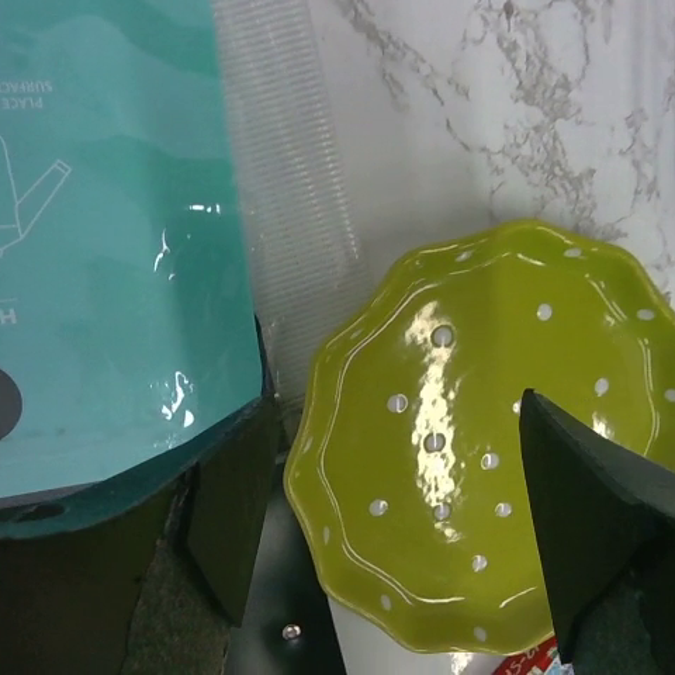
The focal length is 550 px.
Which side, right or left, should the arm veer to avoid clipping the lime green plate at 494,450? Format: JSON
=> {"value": "left"}
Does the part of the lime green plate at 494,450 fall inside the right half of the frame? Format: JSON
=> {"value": "yes"}
